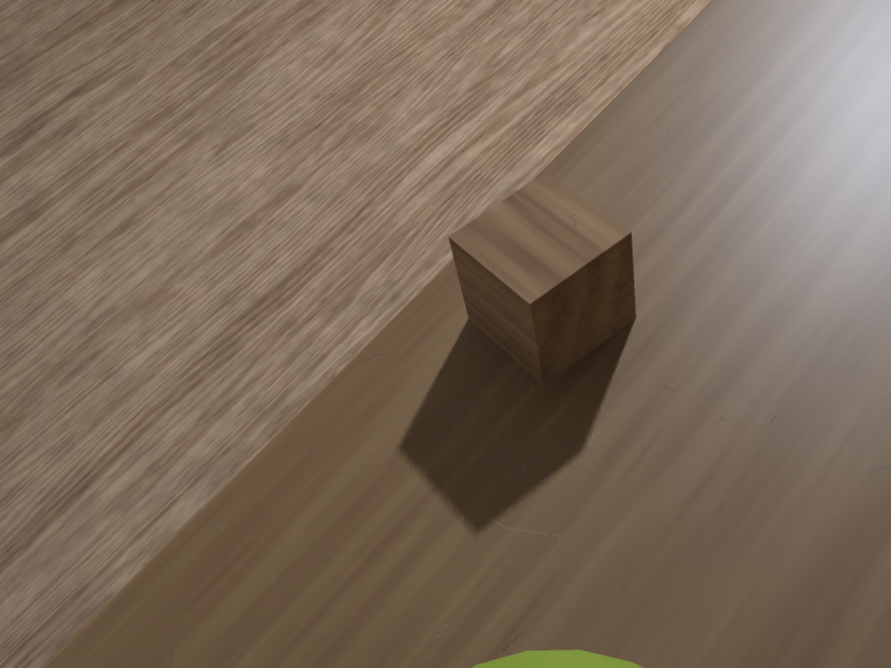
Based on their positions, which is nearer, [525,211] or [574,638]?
[574,638]

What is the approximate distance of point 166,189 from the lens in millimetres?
1595

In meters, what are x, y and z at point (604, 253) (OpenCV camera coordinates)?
(0.033, -0.017, 0.211)

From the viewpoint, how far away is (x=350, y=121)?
5.322 feet

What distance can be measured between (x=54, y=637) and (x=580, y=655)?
1.12m

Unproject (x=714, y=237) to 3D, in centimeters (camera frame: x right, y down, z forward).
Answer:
(6.5, -2.4, 24.6)

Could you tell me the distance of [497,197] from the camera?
4.750ft

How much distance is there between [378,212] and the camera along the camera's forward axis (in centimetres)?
147.3

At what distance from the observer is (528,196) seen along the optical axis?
22.6 cm

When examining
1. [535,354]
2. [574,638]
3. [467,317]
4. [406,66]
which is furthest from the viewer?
[406,66]

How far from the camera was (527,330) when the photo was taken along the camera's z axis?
215mm

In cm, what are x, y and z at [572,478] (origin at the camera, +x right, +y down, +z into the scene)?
(2.6, 3.0, 21.0)

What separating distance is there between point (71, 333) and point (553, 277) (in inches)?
52.52

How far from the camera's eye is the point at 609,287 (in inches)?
8.66

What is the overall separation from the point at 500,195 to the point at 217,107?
0.56 m

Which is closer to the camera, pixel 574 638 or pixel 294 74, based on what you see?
pixel 574 638

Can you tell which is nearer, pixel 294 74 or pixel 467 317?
pixel 467 317

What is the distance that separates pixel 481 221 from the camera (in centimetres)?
22.3

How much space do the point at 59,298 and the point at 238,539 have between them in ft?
4.48

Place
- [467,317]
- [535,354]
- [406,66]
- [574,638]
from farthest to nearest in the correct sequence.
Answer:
[406,66], [467,317], [535,354], [574,638]

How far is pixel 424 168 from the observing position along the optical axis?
151.7 cm

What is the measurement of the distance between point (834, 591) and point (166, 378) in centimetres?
123.4

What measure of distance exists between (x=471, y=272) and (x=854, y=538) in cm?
9.4
